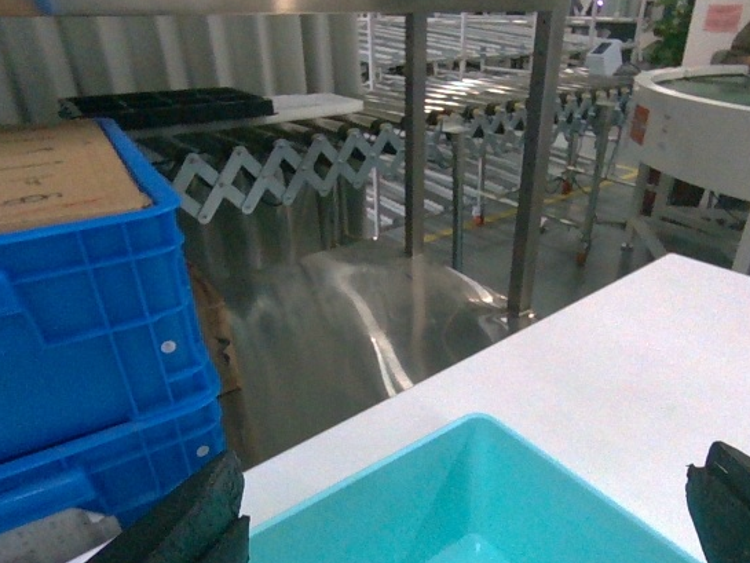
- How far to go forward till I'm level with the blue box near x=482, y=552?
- 17.4 centimeters
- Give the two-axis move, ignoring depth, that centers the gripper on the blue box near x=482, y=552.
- 3.1 centimeters to the right and 25.1 centimeters down
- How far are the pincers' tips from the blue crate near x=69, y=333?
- 37.7 centimeters
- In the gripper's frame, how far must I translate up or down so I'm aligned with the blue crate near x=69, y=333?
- 12.3 centimeters down
